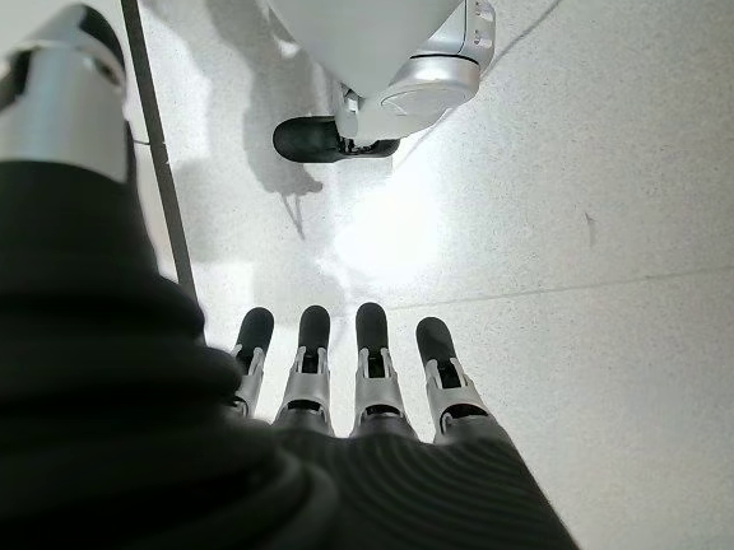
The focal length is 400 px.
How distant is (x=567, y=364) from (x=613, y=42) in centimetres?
47.5

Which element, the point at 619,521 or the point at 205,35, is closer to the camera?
the point at 205,35

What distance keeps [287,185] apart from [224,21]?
24.2 cm

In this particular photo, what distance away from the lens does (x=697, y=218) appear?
65.6cm

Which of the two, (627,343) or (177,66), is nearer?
(177,66)

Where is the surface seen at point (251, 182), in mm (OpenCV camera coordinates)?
(-172, -139, 577)

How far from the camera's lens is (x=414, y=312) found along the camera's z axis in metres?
0.65

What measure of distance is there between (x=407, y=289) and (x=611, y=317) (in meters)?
0.31

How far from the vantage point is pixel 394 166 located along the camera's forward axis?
593 mm

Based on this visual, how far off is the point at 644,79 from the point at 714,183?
0.615 ft

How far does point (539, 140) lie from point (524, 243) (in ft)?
0.50

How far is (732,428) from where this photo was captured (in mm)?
738

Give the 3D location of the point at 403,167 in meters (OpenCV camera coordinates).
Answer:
(0.054, -0.162, 0.595)

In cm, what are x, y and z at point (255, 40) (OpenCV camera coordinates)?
(-15.7, -33.3, 53.7)

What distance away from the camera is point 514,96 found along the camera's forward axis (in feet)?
1.93

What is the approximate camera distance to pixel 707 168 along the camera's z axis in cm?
64.0

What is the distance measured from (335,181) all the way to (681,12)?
1.737 feet

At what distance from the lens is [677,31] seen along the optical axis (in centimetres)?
59.3

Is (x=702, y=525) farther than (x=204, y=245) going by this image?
Yes

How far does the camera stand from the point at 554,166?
2.021 feet

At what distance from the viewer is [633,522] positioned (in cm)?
75.8
